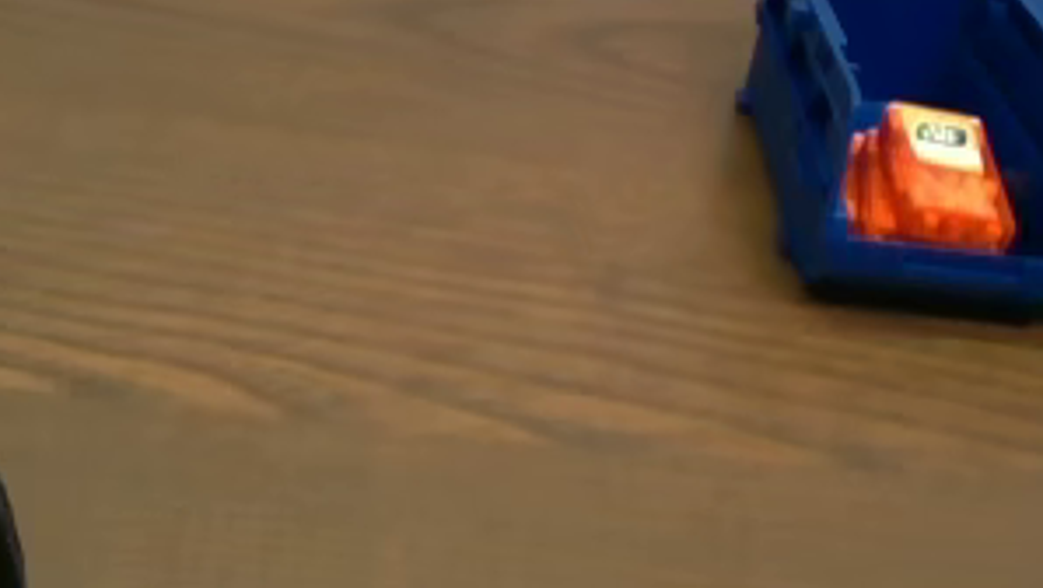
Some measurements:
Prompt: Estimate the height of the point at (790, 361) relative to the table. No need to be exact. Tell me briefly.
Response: It's 0 centimeters up.

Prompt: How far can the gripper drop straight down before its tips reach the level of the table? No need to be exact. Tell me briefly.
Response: The drop is 16 centimeters.

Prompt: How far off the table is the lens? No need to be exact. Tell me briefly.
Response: It's 24 centimeters up.

